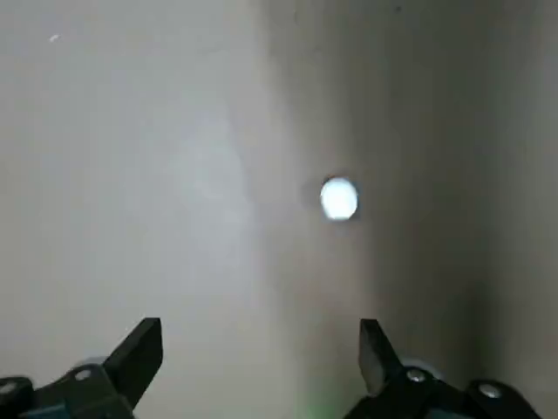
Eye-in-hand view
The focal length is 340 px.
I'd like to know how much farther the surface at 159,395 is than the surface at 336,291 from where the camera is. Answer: 7.3 centimetres
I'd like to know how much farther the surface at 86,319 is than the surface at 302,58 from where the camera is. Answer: 12.3 centimetres
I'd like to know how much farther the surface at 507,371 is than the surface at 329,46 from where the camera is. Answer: 16.1 centimetres
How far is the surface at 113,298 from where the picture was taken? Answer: 44.8 centimetres
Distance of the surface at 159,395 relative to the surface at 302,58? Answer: 51.4 centimetres
